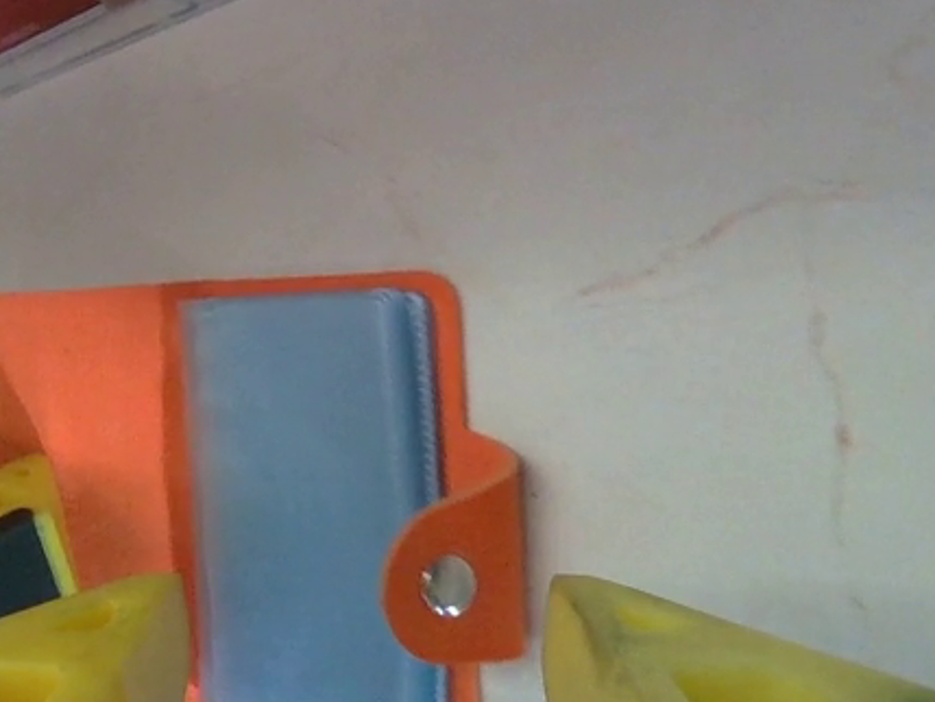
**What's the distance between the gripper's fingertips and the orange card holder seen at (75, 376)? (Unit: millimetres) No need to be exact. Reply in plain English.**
The gap from the gripper tips to the orange card holder is around 126mm.

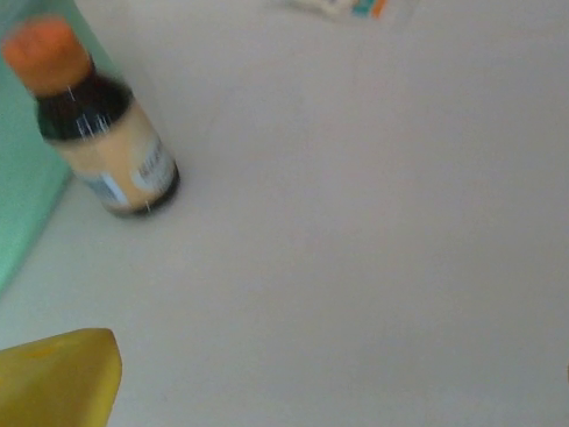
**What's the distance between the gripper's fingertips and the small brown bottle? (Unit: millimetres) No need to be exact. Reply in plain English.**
The gap from the gripper tips to the small brown bottle is around 165mm.

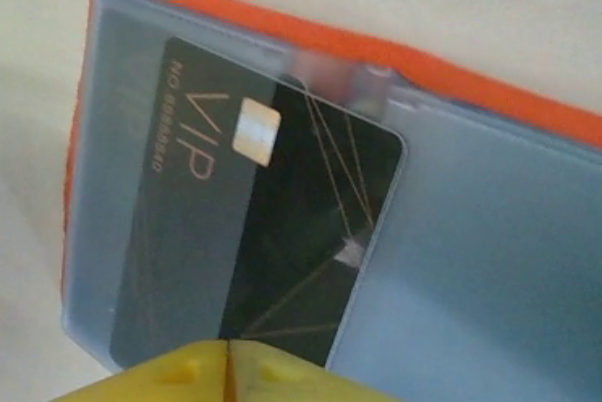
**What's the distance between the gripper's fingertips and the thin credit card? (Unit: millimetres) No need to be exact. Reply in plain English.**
The gap from the gripper tips to the thin credit card is around 46mm.

